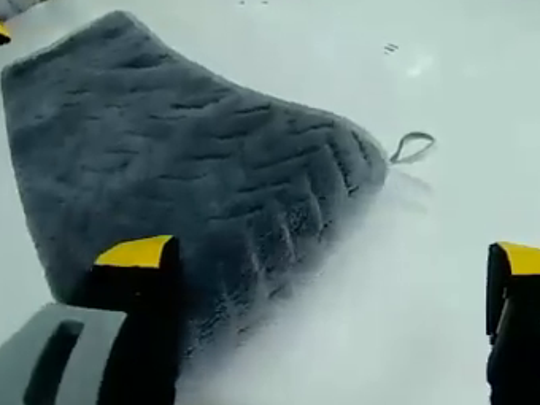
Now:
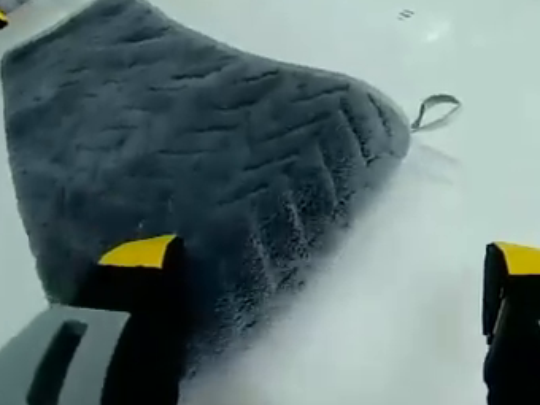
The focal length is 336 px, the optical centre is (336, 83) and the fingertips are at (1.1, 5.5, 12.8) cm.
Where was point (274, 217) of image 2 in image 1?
[268, 235]
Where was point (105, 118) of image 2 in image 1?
[108, 141]
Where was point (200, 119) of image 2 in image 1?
[198, 147]
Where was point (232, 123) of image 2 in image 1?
[227, 151]
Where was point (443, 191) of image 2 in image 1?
[418, 219]
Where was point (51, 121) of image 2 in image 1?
[54, 140]
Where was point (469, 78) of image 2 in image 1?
[450, 111]
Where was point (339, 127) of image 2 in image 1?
[325, 160]
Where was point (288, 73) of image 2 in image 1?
[279, 109]
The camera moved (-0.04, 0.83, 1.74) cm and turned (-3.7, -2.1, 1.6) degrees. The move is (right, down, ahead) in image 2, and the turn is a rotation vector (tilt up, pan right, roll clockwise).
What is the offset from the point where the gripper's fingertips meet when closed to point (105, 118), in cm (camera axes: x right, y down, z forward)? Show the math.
In image 1: (108, 141)
Lens distortion: too large to triangulate
Depth by eye: about 15.9 cm
Right of the camera: about -13.3 cm
Down from the camera: about 2.0 cm
From the fingertips = (right, down, depth) - fingertips = (-13.3, 2.0, 15.9) - (1.1, 5.5, 12.8) = (-14.4, -3.5, 3.1) cm
Between the fingers? no
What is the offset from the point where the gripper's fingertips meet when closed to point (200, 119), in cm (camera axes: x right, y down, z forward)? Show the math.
In image 1: (198, 147)
Lens distortion: too large to triangulate
Depth by eye: about 15.8 cm
Right of the camera: about -6.8 cm
Down from the camera: about 1.8 cm
From the fingertips = (right, down, depth) - fingertips = (-6.8, 1.8, 15.8) - (1.1, 5.5, 12.8) = (-7.9, -3.7, 3.0) cm
Between the fingers? no
